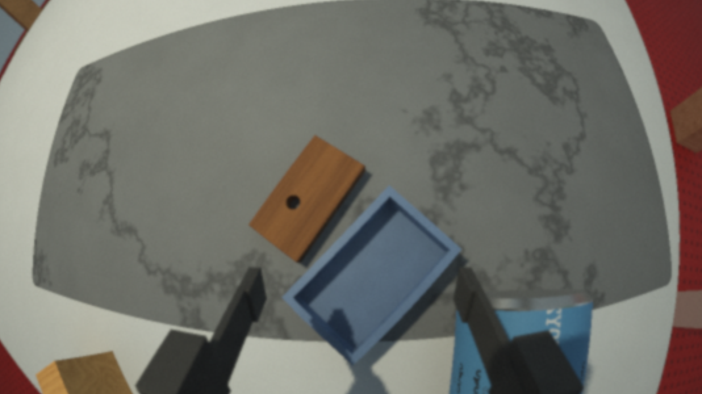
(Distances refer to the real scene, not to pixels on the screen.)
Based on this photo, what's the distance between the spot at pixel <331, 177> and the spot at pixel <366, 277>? About 2.5 inches
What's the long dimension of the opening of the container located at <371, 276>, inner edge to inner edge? About 3.1 inches
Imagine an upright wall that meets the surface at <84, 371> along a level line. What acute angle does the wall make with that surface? About 0 degrees
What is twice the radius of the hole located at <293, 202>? About 0.4 inches
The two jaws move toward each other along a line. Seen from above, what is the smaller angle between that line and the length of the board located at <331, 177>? About 56 degrees
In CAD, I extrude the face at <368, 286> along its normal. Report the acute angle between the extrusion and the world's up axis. About 0 degrees
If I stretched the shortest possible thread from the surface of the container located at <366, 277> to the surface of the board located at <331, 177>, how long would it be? About 0.4 inches
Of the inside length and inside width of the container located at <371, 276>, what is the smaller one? About 1.8 inches
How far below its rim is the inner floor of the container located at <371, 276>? About 0.6 inches
